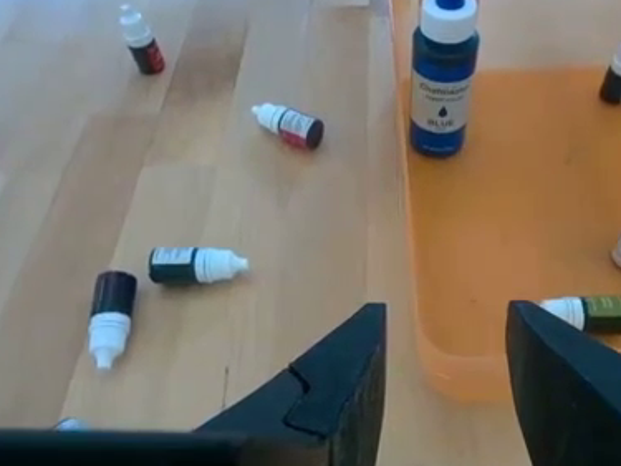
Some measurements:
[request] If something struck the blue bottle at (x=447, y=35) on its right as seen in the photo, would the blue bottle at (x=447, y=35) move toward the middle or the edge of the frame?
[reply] The middle.
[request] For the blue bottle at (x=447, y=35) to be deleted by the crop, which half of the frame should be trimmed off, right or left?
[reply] Right.
